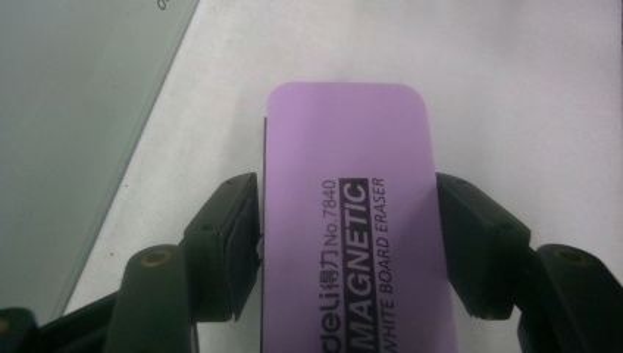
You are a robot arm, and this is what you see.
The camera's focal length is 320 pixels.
depth of pixel (323, 191)
Answer:
About 3.1 inches.
How far would I have to move to get from pixel (213, 138) to the purple eraser located at (346, 147) in a straight line?
Answer:
I'd say 2.4 inches.
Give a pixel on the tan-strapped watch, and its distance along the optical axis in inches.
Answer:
I'd need a view that shows the tan-strapped watch, and this one doesn't.
